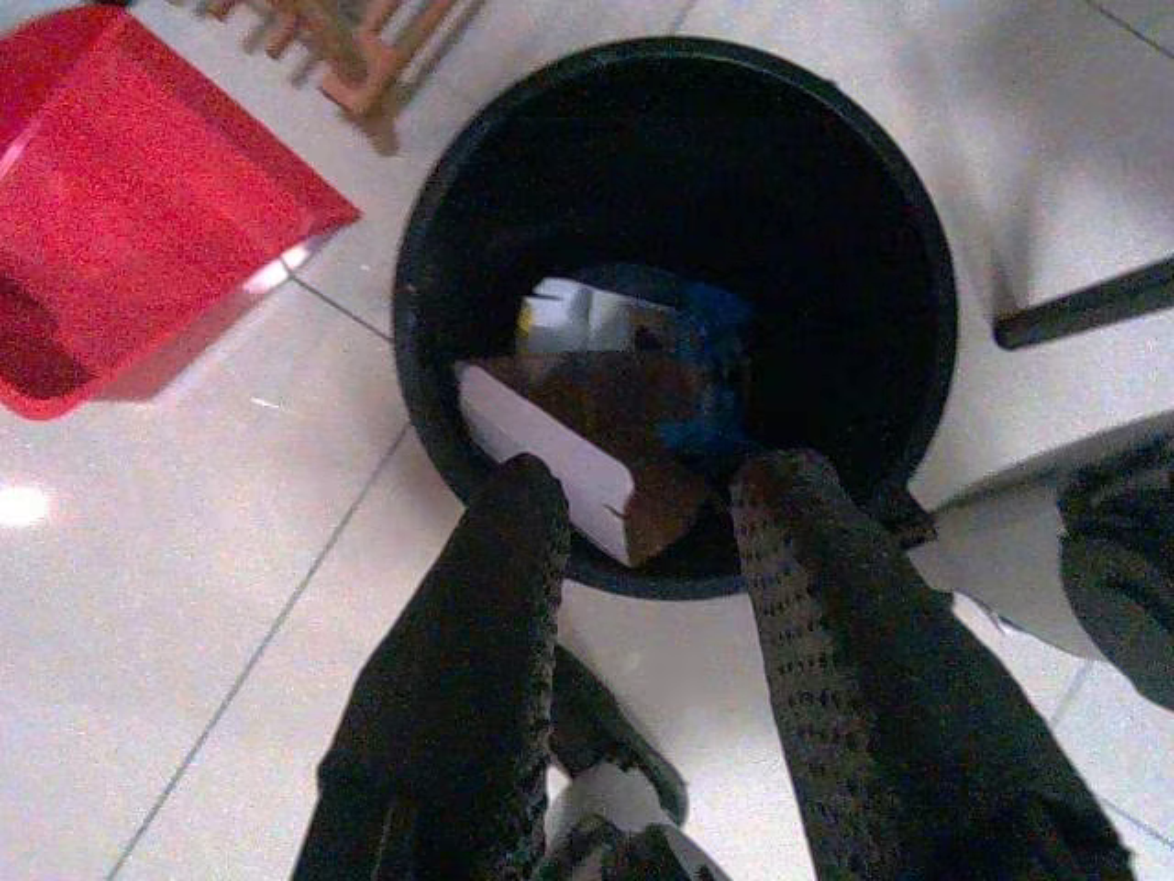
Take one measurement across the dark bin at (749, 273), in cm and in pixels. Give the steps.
Physical span ≈ 25.2 cm
Edges: (398, 263), (952, 280)
Apparent span = sqrt((952 - 398)^2 + (280 - 263)^2) = 554 px
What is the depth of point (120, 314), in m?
0.581
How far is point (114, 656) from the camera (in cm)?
56.7
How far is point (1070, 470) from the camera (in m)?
0.314
